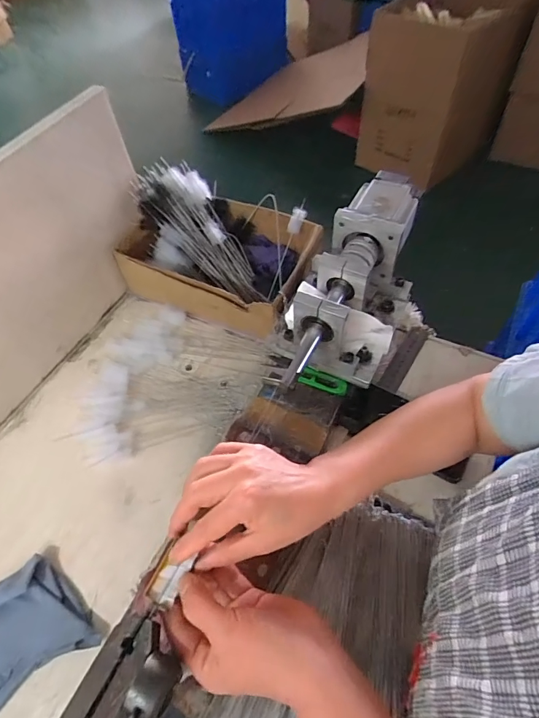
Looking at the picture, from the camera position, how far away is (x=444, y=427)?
0.382 meters

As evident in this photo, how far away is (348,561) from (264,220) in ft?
1.682

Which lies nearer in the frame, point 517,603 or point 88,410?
point 517,603

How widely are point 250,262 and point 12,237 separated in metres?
0.334

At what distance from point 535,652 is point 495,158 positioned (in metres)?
2.386

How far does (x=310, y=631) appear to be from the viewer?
0.975 ft

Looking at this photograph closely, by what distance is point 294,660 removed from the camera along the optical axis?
0.278 m

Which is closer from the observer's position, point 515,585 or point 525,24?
point 515,585

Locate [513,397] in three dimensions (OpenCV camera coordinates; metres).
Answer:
(0.198, 0.032, 0.338)

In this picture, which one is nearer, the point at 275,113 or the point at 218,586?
the point at 218,586

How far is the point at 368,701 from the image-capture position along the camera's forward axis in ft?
0.917

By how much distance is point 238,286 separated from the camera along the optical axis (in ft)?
2.110

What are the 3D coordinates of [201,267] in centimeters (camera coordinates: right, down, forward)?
(-10.7, -14.2, 65.1)

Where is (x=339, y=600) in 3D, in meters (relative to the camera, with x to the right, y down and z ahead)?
(0.073, 0.249, 0.431)

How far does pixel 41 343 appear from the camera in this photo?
2.036 ft

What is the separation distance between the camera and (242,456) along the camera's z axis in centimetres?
34.7

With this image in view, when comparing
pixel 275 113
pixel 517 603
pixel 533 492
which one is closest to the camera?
pixel 517 603

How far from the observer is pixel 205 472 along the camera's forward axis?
13.45 inches

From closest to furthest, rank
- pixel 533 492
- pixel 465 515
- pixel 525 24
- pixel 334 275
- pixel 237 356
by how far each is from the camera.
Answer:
pixel 533 492 < pixel 465 515 < pixel 334 275 < pixel 237 356 < pixel 525 24

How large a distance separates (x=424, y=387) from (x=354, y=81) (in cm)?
183.8

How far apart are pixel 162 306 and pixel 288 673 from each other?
53.8cm

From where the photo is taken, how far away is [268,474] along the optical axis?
1.091ft

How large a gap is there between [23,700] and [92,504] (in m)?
0.188
